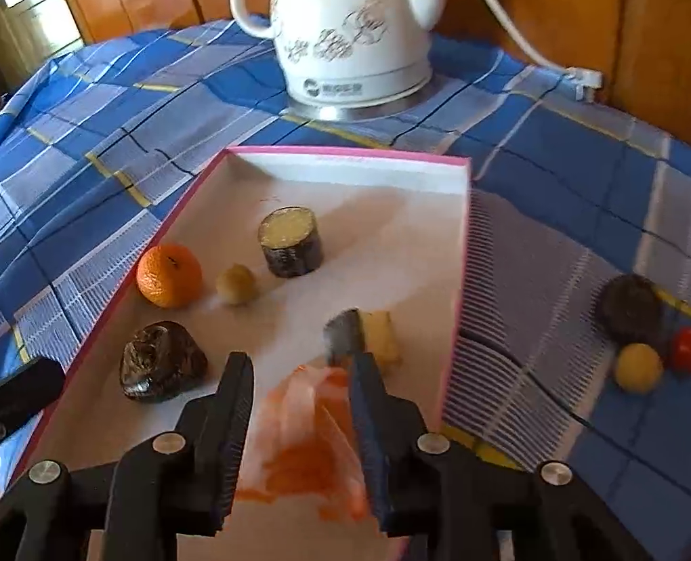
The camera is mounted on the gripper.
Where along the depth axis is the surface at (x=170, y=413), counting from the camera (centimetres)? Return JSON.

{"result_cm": 20.2}

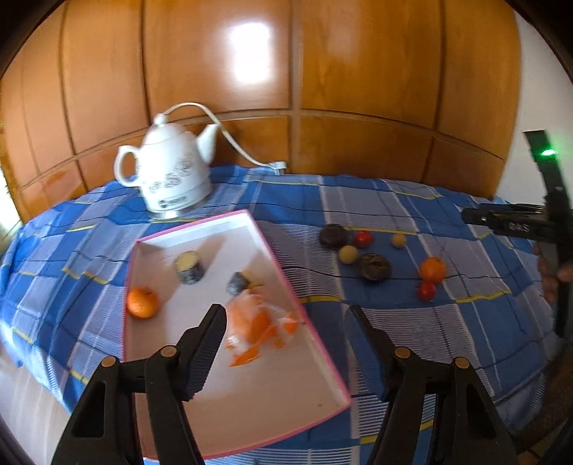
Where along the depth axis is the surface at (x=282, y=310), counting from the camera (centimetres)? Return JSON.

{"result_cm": 18.3}

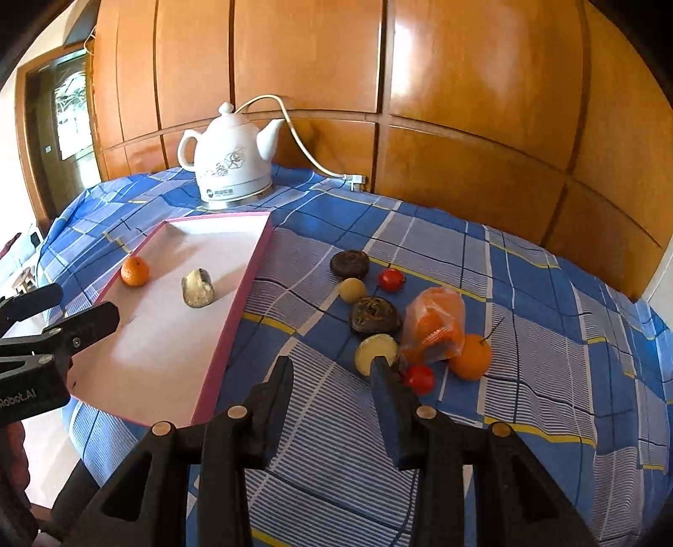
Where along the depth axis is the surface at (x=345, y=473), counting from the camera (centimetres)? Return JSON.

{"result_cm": 14.0}

